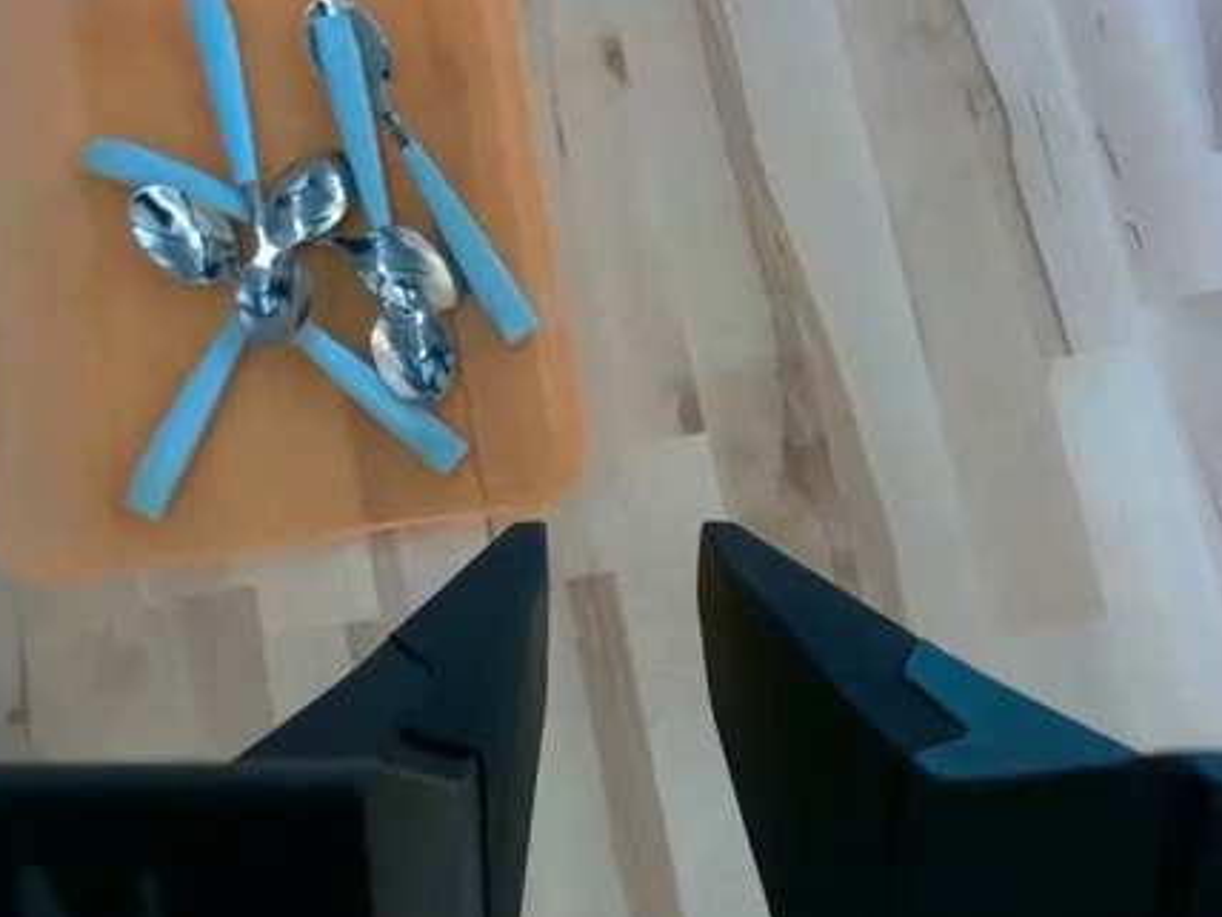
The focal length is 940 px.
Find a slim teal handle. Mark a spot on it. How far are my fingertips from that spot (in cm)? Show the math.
Where the fingertips would meet: at (644, 574), depth ≈ 10.9 cm
Slim teal handle: at (435, 444), depth ≈ 34.4 cm
Ahead = object depth - fingertip depth = 34.4 - 10.9 = 23.5 cm
Right of the fingertips ≈ -5.4 cm
Down from the fingertips ≈ -0.8 cm
Straight-line distance = sqrt(ahead^2 + right^2 + down^2) = sqrt(23.5^2 + (-5.4)^2 + (-0.8)^2) = 24.1 cm
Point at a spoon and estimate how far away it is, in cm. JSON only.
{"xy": [346, 44], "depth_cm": 36.0}
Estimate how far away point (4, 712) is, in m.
0.337
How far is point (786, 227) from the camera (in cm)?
36.6
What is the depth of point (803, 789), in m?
0.078
